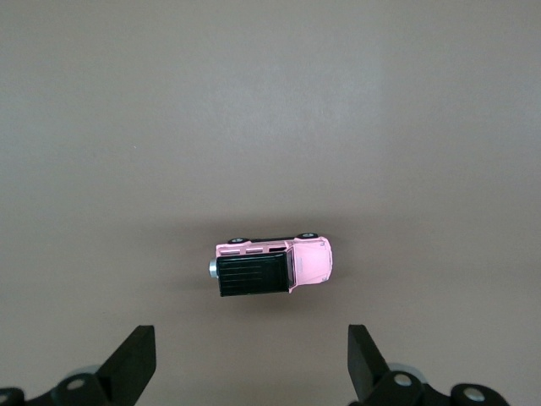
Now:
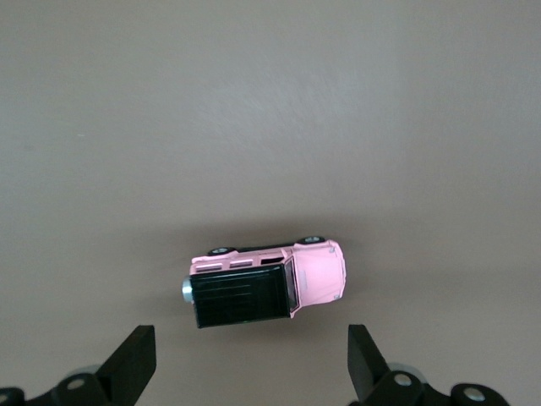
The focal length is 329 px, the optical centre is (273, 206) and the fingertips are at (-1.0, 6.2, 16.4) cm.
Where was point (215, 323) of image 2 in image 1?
[234, 293]
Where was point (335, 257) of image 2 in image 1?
[324, 249]
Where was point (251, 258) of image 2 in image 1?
[261, 247]
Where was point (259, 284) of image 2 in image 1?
[267, 266]
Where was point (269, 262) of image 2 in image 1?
[275, 250]
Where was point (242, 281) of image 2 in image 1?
[255, 263]
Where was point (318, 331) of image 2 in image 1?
[309, 305]
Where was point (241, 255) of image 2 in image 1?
[254, 244]
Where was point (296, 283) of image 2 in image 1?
[294, 267]
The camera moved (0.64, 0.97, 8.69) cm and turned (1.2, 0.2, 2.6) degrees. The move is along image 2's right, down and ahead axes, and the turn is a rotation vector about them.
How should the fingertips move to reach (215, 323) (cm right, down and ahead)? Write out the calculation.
Match in image 1: (234, 293)
Lens distortion: small
Without the rotation = (234, 293) rotated by (-1.2, -0.2, -2.6) degrees = (237, 302)
Disparity in x = 237 - 215 = 22 px
Pixels from centre = 237 - 273 = -36 px
Depth = (focal length * move right - pixels from centre * move ahead) / disparity = (329 * 0.64 - (-36) * 8.69) / 22 = (210.56 - (-312.84)) / 22 = 523.4 / 22 = 23.8 cm
Right of the camera = (x - centre x) * depth / focal length = (215 - 273) * 23.8 / 329 = -4.2 cm
Down from the camera = (y - centre y) * depth / focal length = (323 - 206) * 23.8 / 329 = 8.5 cm
From the fingertips = (right, down, depth) - fingertips = (-4.2, 8.5, 23.8) - (-1.0, 6.2, 16.4) = (-3.2, 2.3, 7.4) cm
Between the fingers? no
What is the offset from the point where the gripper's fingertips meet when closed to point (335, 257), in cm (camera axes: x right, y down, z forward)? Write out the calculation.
Match in image 1: (324, 249)
Lens distortion: small, but the parallax is too slight for a reliable depth
Depth by eye ~ 26.4 cm
Right of the camera = (x - centre x) * depth / focal length = (335 - 273) * 26.4 / 329 = 5.0 cm
Down from the camera = (y - centre y) * depth / focal length = (257 - 206) * 26.4 / 329 = 4.1 cm
From the fingertips = (right, down, depth) - fingertips = (5.0, 4.1, 26.4) - (-1.0, 6.2, 16.4) = (6.0, -2.1, 10.0) cm
Between the fingers? no
